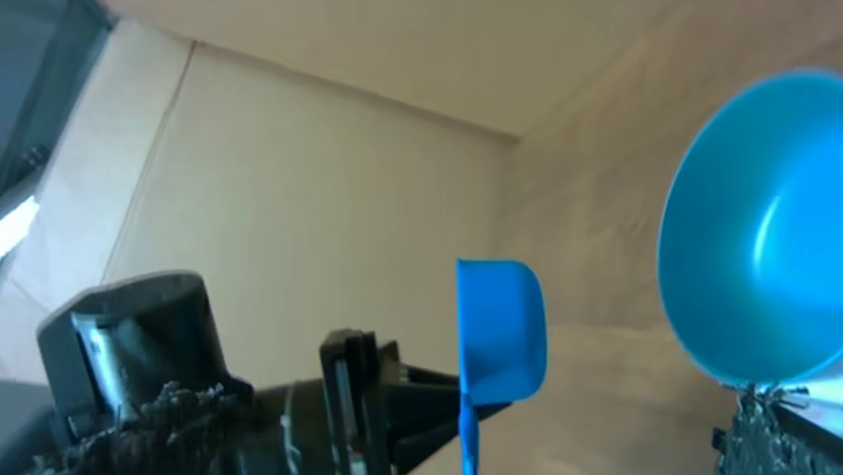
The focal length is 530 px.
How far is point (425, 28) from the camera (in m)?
0.744
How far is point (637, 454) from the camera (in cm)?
49.7
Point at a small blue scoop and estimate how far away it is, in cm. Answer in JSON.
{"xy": [503, 336], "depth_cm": 28.3}
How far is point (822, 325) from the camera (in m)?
0.302
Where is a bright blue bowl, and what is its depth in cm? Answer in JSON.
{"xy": [804, 179], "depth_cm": 32.9}
